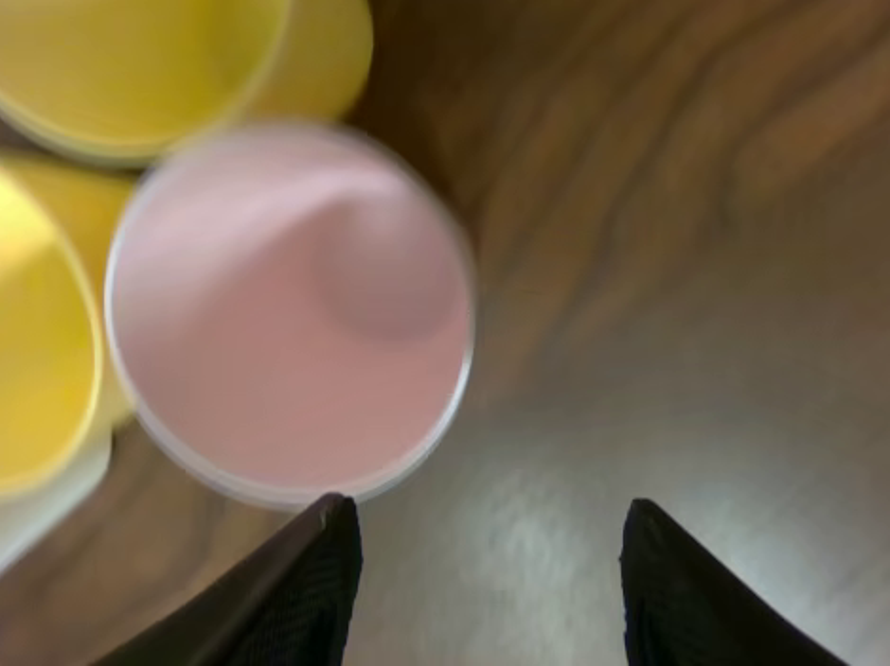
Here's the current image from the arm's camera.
Operator: Tell me if the yellow bowl located at x=2, y=390 is on the left or right side of the fingertips as seen in the image.
Robot: Left
Operator: Hey, if I want the gripper to keep clear of the cup, should it head down or up in the picture?
Robot: Down
Operator: Which direction on screen, down or up, brings the cup to the yellow bowl located at x=2, y=390?
Robot: Down
